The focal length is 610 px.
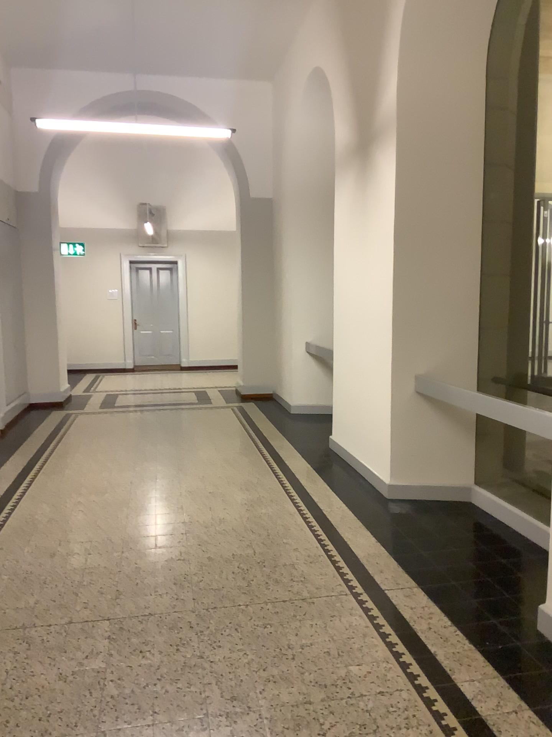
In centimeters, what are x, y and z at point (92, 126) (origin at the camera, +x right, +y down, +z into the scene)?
(-145, -185, 484)

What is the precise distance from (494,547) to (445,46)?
3405 mm

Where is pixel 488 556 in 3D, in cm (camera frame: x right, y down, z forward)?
(127, 116, 362)

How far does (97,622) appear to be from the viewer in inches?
115

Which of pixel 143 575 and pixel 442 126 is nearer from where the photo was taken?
pixel 143 575

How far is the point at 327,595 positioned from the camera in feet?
10.4

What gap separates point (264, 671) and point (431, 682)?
2.22ft

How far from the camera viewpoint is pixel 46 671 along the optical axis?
256 centimetres

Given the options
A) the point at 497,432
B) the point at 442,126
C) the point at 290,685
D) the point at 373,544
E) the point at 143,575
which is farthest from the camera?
the point at 497,432

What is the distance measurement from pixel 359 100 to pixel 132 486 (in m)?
3.64

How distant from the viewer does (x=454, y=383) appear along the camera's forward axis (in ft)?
14.8

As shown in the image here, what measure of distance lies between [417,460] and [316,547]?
1.29 m

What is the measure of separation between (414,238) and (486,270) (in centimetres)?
62

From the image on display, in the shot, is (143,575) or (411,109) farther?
(411,109)

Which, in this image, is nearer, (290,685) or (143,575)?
(290,685)

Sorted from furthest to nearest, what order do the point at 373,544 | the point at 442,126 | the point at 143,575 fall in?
the point at 442,126 > the point at 373,544 > the point at 143,575

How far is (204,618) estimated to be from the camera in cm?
294

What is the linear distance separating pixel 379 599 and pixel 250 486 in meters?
1.97

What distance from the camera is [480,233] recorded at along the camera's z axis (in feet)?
14.9

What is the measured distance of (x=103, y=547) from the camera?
149 inches

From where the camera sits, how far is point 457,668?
2535 mm

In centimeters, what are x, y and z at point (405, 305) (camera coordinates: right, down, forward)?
(98, -41, 457)

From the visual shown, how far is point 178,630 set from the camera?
112 inches
